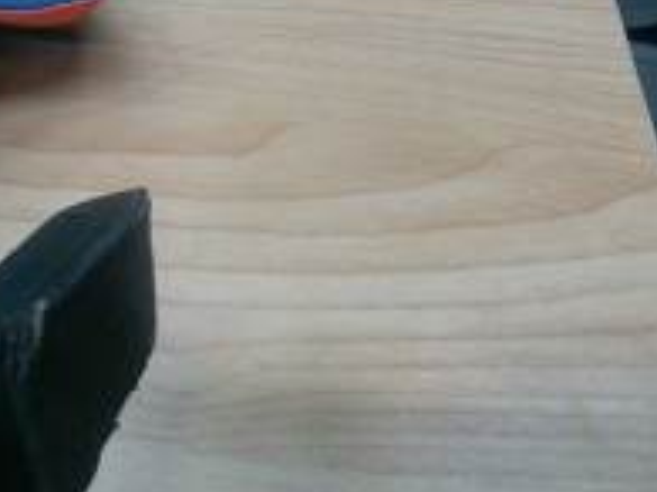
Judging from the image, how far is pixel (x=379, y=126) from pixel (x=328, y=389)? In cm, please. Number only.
7.4
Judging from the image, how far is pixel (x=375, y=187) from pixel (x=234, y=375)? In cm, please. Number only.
5.6
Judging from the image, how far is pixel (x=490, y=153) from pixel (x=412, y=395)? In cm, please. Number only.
6.9
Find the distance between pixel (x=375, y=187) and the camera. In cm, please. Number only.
16.8
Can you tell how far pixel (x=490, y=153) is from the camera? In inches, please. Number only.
6.9
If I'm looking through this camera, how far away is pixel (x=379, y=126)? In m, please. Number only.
0.181
